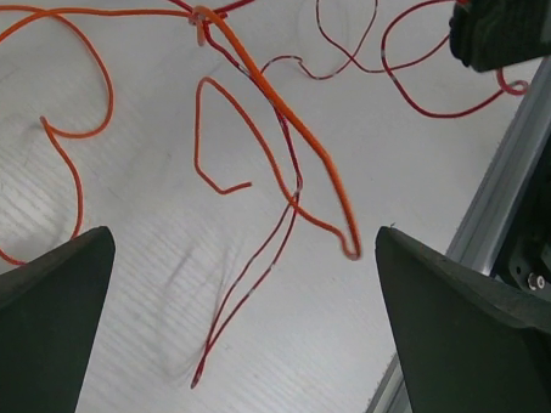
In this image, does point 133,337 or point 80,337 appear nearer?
point 80,337

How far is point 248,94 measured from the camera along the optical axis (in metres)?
0.262

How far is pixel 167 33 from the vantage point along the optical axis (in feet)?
0.776

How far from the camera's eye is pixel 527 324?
7.7 centimetres

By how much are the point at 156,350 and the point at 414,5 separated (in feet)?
0.996

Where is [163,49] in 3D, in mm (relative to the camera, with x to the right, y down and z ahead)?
(-58, -80, 234)

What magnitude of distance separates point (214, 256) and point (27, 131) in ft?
0.350

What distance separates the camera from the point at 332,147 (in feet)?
0.972

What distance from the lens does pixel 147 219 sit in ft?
0.735

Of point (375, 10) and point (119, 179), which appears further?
point (375, 10)

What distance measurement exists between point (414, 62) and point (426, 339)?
0.926ft

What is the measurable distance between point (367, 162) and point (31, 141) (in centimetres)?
20.2

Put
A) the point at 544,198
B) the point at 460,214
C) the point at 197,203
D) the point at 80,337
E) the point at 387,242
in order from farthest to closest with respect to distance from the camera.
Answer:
the point at 544,198, the point at 460,214, the point at 197,203, the point at 387,242, the point at 80,337

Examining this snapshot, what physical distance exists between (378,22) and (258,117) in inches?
5.17

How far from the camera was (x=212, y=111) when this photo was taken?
0.248 meters

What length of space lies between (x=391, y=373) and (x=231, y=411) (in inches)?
4.66

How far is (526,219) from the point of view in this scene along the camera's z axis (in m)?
0.399

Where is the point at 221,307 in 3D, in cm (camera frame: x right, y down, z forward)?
(-2.9, 5.2, 24.3)

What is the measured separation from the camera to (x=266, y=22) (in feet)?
0.897

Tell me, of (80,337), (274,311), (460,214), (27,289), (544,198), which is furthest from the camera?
(544,198)

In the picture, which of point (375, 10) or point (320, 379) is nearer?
point (320, 379)

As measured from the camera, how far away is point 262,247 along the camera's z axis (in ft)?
0.855

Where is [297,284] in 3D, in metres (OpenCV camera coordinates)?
(0.011, 0.045, 0.272)
